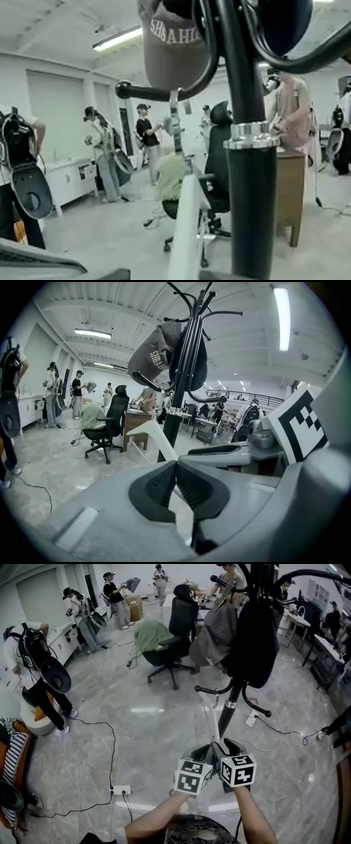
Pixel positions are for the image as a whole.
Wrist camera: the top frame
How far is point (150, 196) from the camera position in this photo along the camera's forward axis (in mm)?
3020

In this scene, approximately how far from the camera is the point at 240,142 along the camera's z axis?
17.8 cm

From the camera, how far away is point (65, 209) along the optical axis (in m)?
2.85

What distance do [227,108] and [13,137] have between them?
1699mm

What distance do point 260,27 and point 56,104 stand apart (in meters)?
3.96

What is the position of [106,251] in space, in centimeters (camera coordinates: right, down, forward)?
(-65.2, 104.6, 154.9)

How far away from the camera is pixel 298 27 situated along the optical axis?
158 mm

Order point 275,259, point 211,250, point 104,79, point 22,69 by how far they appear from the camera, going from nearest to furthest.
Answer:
point 275,259 → point 211,250 → point 22,69 → point 104,79

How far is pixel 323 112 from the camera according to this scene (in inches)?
165.48

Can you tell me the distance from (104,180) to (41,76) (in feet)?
7.46

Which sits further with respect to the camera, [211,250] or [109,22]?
[109,22]

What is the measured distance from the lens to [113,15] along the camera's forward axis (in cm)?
269.5

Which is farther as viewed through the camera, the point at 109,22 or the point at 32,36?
the point at 109,22

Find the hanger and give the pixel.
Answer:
[174,273]

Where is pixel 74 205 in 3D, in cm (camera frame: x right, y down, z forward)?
(-180.5, 112.3, 298.6)

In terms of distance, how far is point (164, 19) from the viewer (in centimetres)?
22.2

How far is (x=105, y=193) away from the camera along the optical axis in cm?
322.6

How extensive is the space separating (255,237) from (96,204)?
10.748 feet
